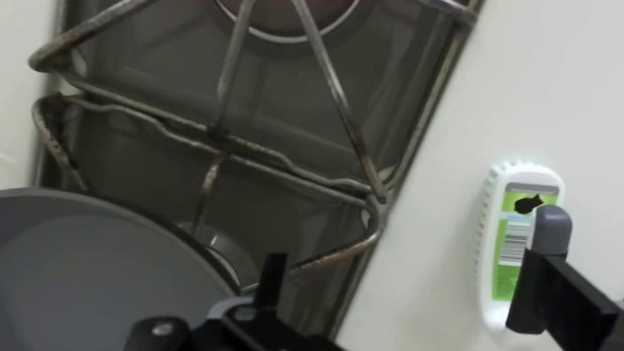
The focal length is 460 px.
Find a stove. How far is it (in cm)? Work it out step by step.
Location: (237, 123)
Opposite edges: (59, 21), (404, 174)
Size in the image = sqrt((404 - 59)^2 + (174 - 21)^2) = 377 px
Physical size: about 21.8 cm
Distance from the camera = focal length * physical size / size in the image = 460 * 21.8 / 377 = 26.6 cm
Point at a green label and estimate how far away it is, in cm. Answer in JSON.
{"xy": [524, 197], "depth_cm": 26.7}
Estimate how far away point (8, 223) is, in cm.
24.0
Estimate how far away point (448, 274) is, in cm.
30.0
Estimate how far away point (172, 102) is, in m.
0.282
